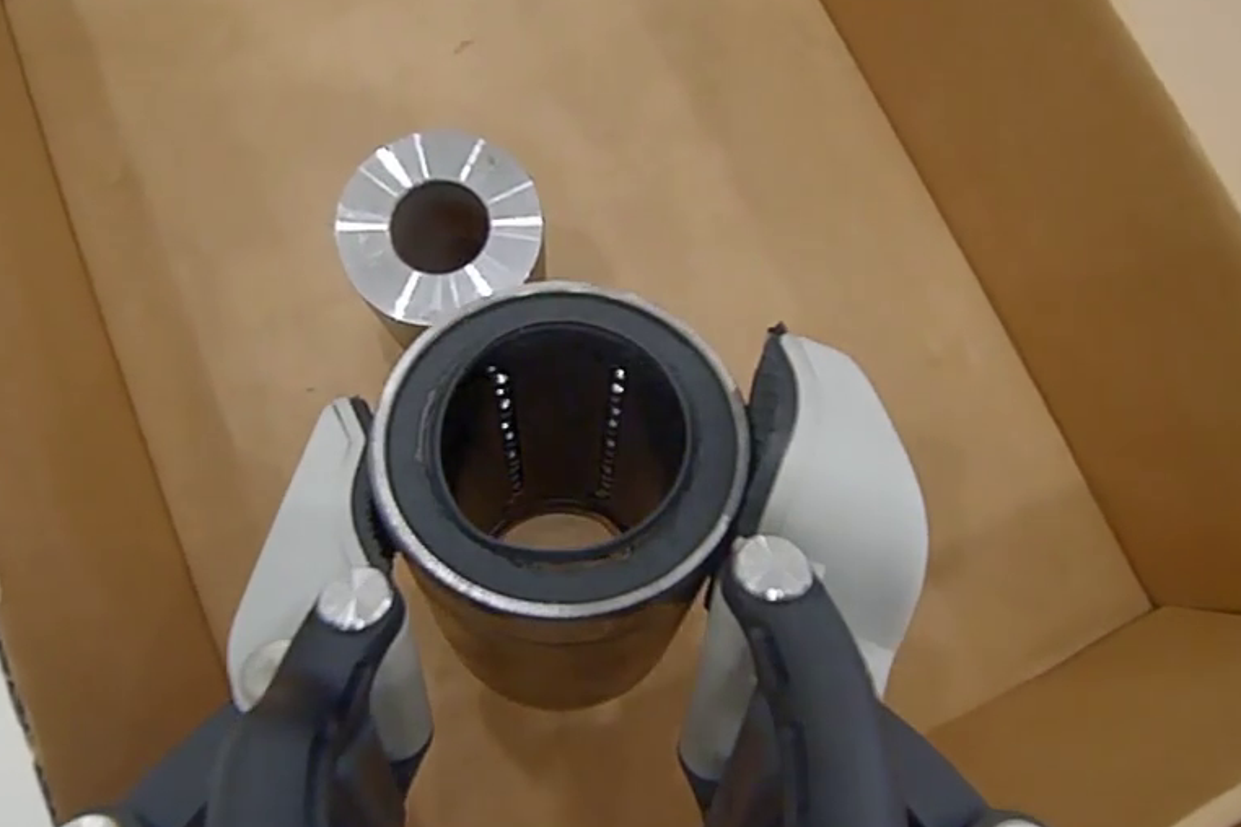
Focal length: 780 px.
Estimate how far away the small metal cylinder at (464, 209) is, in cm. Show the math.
Actual size ≈ 3.6 cm
Opposite edges: (343, 268), (530, 178)
Apparent size = √((530 − 343)² + (268 − 178)²) = 208 px
Distance from the camera = focal length × actual size ÷ apparent size = 780 × 3.6 ÷ 208 = 13.5 cm
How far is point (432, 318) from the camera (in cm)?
13.5
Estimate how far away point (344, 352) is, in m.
0.185
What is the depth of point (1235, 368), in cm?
13.5
